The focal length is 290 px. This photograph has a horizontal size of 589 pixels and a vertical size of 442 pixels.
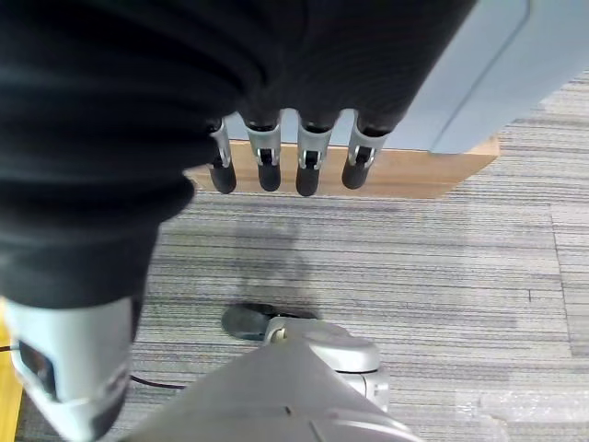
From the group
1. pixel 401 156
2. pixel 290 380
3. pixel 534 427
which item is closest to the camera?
pixel 290 380

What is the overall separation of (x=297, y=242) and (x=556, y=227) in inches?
21.66

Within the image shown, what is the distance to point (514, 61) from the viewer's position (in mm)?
268

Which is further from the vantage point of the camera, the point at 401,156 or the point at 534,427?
the point at 534,427

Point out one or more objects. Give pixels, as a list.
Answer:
- grey carpet (415, 268)

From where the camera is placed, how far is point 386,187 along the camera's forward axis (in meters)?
0.57

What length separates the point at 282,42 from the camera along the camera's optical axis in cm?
5.8

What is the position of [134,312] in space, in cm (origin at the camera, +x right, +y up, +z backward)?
(-3.1, -1.7, -6.3)

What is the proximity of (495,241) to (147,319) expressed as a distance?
2.345 feet

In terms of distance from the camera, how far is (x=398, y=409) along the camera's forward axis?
21.45 inches

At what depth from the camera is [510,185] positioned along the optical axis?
0.64m

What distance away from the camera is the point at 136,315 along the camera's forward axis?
0.06 m

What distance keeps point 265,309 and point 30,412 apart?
17.59 inches

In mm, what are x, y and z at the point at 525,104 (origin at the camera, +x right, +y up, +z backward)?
(279, 149, -332)

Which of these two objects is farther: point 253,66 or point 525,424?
point 525,424

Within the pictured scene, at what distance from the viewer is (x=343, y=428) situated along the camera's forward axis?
103 mm

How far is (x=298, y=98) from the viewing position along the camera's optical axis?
85 millimetres

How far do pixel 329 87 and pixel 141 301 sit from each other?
72mm
